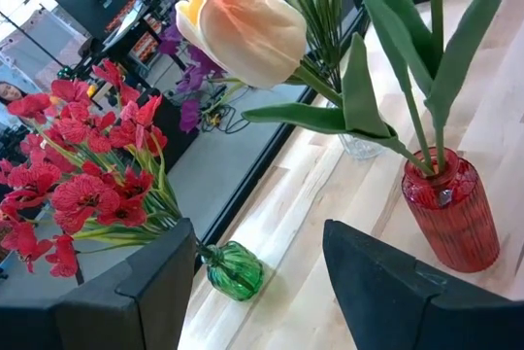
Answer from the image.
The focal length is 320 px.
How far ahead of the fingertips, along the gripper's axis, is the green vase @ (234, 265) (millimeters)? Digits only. 250
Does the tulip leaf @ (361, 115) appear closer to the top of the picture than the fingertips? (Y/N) Y
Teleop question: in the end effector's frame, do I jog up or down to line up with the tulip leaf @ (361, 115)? up
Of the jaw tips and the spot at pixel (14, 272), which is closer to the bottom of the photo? the spot at pixel (14, 272)
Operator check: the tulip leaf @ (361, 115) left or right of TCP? right
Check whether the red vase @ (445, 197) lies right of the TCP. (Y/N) Y
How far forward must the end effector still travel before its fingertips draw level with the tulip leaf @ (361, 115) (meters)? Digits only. 0.059
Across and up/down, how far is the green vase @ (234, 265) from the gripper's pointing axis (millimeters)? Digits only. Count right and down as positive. (-8, 192)
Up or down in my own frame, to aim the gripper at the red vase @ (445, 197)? down
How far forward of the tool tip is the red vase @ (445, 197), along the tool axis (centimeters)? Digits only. 11.2
